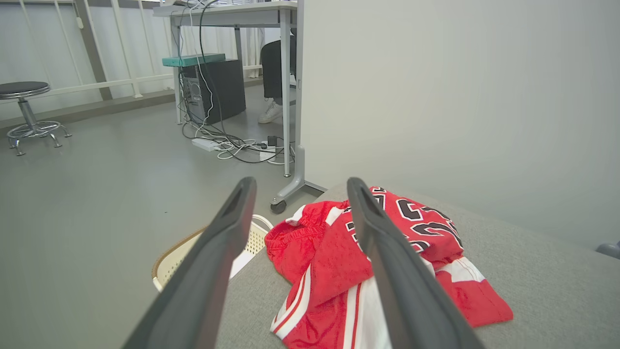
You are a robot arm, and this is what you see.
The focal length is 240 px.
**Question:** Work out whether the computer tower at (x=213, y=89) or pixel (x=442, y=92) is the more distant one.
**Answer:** the computer tower at (x=213, y=89)

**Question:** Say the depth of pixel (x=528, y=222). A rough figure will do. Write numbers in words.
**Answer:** six hundred thirty-six millimetres

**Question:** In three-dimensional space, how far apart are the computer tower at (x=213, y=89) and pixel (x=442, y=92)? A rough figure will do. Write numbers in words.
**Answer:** one thousand five hundred ninety-one millimetres

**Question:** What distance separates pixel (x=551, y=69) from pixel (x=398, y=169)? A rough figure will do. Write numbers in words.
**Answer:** four hundred fifty-one millimetres

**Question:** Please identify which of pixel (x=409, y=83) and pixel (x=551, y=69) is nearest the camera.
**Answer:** pixel (x=551, y=69)

